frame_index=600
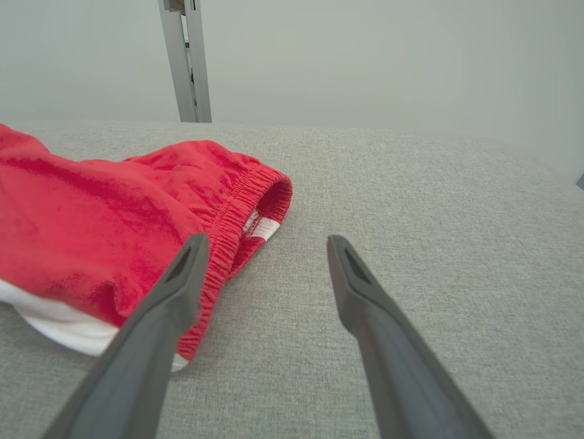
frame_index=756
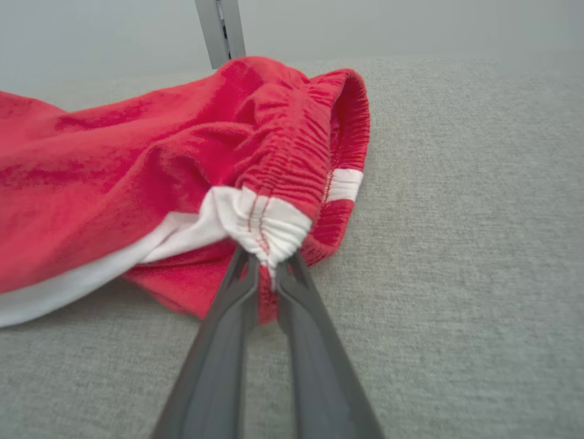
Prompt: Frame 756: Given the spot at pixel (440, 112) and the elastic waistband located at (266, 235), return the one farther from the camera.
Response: the spot at pixel (440, 112)

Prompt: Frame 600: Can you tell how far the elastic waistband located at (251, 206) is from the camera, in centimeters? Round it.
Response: ~18 cm

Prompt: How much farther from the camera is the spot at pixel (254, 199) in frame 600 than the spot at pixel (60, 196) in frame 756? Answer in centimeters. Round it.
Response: 8 cm

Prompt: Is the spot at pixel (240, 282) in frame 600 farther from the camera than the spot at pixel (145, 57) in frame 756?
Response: no

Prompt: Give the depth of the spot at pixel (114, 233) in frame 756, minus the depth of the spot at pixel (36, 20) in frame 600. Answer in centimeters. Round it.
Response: -42 cm

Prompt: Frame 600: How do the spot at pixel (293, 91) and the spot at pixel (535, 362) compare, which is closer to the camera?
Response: the spot at pixel (535, 362)

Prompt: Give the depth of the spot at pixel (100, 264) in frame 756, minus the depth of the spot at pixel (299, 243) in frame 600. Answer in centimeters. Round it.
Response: -11 cm

